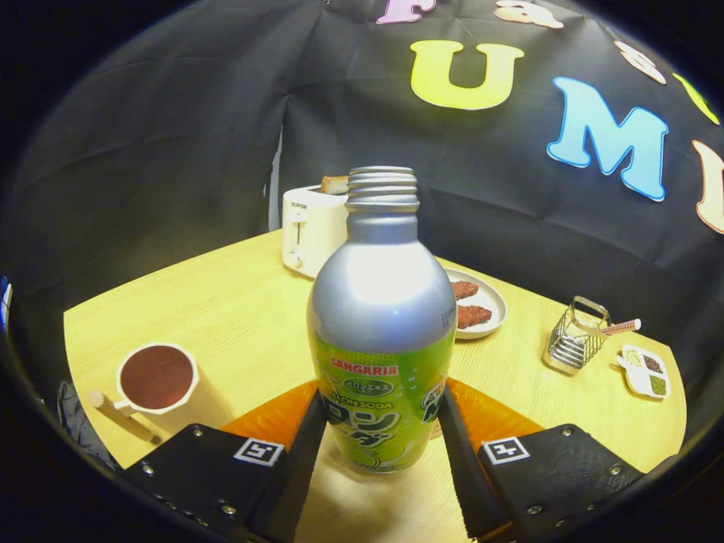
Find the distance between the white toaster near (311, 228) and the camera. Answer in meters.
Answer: 0.429m
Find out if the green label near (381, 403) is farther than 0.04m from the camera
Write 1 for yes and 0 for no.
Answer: 1
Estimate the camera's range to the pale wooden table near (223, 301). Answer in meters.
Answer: 0.413m
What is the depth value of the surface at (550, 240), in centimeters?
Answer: 48.6cm
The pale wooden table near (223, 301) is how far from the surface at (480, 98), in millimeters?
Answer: 748mm
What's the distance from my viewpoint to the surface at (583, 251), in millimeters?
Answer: 440mm
